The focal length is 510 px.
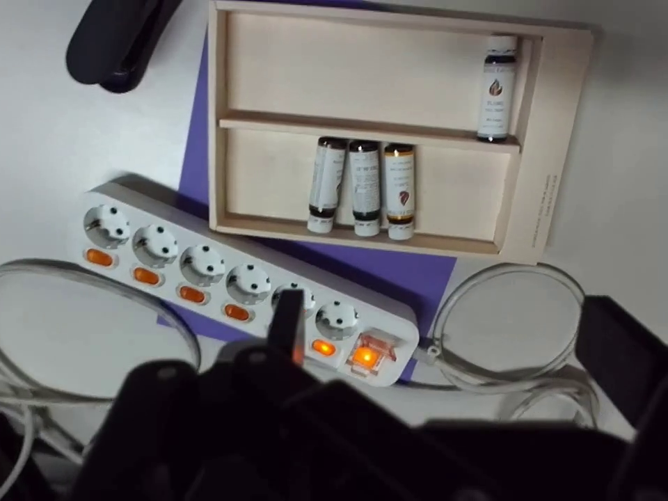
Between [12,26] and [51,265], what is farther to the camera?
[51,265]

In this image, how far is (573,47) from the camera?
15.01 inches

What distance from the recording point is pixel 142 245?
0.443 m

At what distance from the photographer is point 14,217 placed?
0.470 meters

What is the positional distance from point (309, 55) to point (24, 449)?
0.457m

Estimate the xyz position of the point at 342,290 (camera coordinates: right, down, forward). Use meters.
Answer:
(0.007, 0.035, 0.445)

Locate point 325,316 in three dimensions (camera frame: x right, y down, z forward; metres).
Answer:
(-0.007, 0.060, 0.464)

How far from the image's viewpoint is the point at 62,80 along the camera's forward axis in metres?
0.427

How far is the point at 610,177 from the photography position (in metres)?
0.435

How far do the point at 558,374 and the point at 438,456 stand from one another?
48.6cm

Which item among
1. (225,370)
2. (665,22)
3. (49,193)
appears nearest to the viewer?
(225,370)

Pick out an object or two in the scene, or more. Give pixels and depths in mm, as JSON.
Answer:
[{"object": "white power strip", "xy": [200, 268], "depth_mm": 457}, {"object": "tray", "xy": [559, 133], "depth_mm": 406}, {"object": "lone bottle", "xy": [496, 98], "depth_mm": 404}]

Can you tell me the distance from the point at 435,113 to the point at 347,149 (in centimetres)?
8.0

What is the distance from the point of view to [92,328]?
1.676ft

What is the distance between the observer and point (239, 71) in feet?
1.379

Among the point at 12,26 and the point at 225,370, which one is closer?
the point at 225,370

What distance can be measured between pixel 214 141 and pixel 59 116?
138 millimetres

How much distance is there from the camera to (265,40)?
41.2 centimetres
